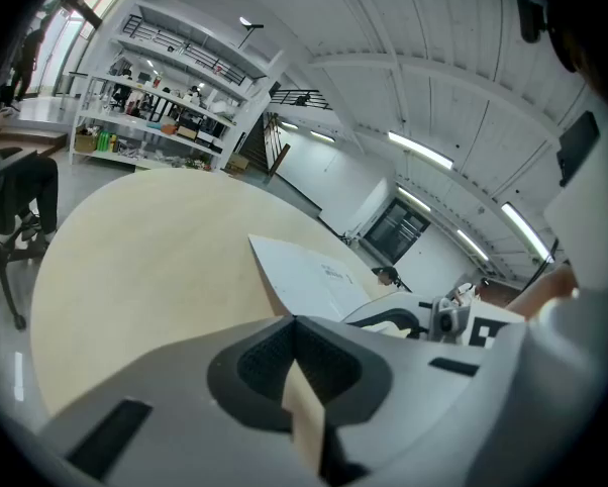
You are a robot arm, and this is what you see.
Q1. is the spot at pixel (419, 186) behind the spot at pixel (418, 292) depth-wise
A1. no

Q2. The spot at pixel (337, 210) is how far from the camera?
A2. 4.85 metres

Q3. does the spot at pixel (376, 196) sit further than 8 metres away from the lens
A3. no

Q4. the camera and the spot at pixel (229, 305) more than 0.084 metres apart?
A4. yes

